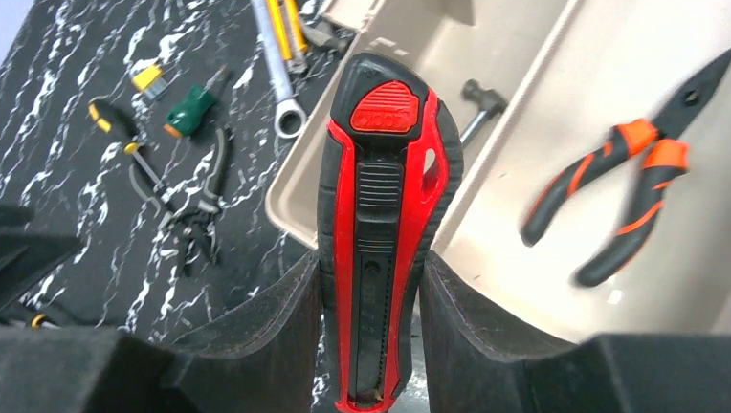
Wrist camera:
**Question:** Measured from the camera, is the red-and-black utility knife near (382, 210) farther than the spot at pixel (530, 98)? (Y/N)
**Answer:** N

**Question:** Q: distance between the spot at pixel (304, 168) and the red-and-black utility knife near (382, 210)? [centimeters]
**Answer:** Around 22.4cm.

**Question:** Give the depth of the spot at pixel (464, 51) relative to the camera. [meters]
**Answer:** 0.414m from the camera.

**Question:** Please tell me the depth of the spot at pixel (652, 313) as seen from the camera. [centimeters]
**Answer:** Maybe 22.2cm.

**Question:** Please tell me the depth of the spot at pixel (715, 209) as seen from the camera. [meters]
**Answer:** About 0.221m from the camera.

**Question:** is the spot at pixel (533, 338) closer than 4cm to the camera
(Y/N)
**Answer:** N

